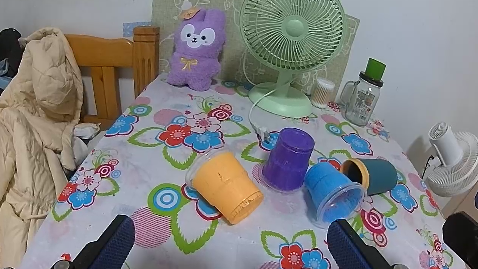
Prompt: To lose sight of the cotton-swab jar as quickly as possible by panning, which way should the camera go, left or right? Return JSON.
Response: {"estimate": "left"}

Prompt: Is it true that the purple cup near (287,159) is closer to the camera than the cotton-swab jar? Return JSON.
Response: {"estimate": "yes"}

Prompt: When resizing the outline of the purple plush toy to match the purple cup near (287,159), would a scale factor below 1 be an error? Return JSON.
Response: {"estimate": "no"}

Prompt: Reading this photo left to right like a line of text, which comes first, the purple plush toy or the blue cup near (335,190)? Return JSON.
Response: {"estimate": "the purple plush toy"}

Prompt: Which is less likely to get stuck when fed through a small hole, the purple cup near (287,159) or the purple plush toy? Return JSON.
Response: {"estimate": "the purple cup"}

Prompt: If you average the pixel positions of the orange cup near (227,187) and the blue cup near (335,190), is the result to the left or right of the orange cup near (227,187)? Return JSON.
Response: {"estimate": "right"}

